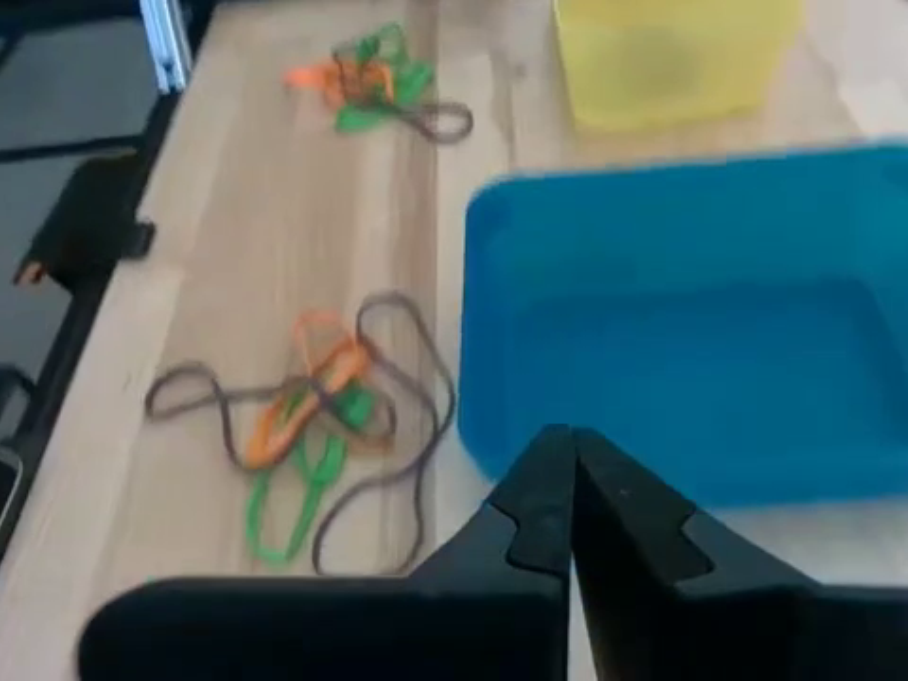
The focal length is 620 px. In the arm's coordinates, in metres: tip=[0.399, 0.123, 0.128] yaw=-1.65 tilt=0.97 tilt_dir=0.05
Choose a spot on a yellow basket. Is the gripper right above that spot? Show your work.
Yellow basket: pixel (672, 59)
Going straight down, the gripper lands at: (616, 606)
Gap right in the image: about 0.055 m
Gap up in the image: about 0.257 m
Image right, in the arm's axes = (cos(yaw), sin(yaw)) = (cos(-1.65), sin(-1.65)) = (-0.079, -0.997)
Image up, in the arm's axes = (-sin(yaw), cos(yaw)) = (0.997, -0.079)
Move = gap right * image right + gap up * image up = 0.055 * (-0.079, -0.997) + 0.257 * (0.997, -0.079) = (0.252, -0.075) m
Goal = tip + move = (0.399, 0.123) + (0.252, -0.075) = (0.651, 0.048) m
Distance to move = sqrt(0.252^2 + (-0.075)^2) = 0.263 m
Lined up (within 0.02 m)? 0.263 >= 0.02, so no
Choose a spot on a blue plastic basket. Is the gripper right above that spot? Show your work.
Blue plastic basket: pixel (765, 313)
Going straight down, the gripper lands at: (616, 606)
Gap right in the image: about 0.078 m
Gap up in the image: about 0.123 m
Image right, in the arm's axes = (cos(yaw), sin(yaw)) = (cos(-1.65), sin(-1.65)) = (-0.079, -0.997)
Image up, in the arm's axes = (-sin(yaw), cos(yaw)) = (0.997, -0.079)
Move = gap right * image right + gap up * image up = 0.078 * (-0.079, -0.997) + 0.123 * (0.997, -0.079) = (0.116, -0.087) m
Goal = tip + move = (0.399, 0.123) + (0.116, -0.087) = (0.515, 0.036) m
Distance to move = sqrt(0.116^2 + (-0.087)^2) = 0.145 m
Lined up (within 0.02 m)? 0.145 >= 0.02, so no
